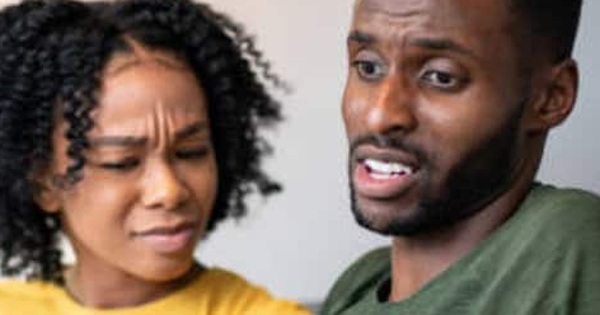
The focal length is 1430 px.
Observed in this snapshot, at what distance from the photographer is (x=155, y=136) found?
4.04ft

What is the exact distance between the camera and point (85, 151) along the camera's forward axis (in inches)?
49.4

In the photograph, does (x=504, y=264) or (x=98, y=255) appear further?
(x=98, y=255)

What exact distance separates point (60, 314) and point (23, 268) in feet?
0.40

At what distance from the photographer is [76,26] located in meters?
1.33

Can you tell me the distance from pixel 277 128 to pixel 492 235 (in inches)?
27.1

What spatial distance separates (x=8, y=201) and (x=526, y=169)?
586 millimetres

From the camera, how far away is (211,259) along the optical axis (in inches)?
80.5

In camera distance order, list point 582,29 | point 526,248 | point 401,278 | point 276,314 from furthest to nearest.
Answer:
point 582,29
point 276,314
point 401,278
point 526,248

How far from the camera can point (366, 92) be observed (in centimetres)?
101

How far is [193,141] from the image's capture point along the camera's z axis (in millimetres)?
1258

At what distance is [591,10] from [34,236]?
0.60 meters

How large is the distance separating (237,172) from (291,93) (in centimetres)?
32

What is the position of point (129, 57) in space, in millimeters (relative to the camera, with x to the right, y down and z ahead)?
(-153, -90, 1283)

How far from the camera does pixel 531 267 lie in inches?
33.7

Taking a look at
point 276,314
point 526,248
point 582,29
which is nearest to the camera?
point 526,248

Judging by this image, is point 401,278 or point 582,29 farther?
point 582,29

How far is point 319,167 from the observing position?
1782 millimetres

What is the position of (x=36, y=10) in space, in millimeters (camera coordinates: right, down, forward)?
(-252, -141, 1362)

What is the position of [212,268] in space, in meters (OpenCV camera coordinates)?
(-0.08, 0.10, 1.34)

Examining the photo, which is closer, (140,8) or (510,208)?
(510,208)

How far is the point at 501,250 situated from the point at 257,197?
47.2 inches

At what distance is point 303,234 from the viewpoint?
6.11 ft
